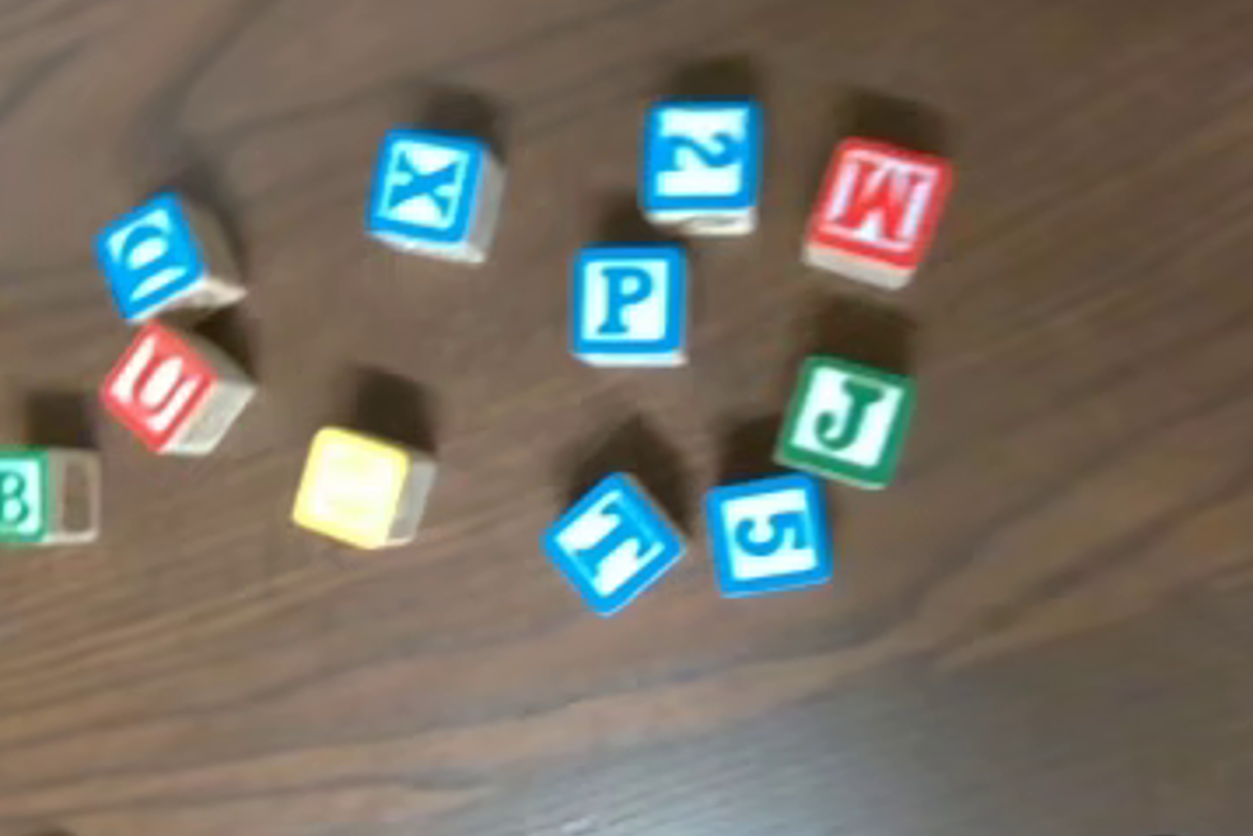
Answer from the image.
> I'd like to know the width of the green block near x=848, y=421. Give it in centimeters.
~3.0 centimeters.
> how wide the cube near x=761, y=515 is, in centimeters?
~3.1 centimeters.
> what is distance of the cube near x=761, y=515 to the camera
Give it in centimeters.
~31.4 centimeters.
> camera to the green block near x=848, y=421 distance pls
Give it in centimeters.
~30.8 centimeters.
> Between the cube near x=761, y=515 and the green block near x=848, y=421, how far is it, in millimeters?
~35 millimeters.
